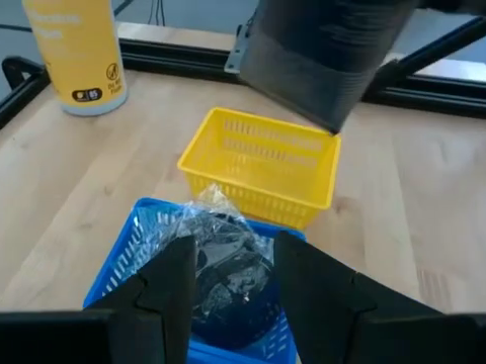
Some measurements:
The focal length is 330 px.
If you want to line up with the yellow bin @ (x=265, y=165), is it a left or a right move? right
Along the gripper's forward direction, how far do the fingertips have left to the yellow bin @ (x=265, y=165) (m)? 0.289 m
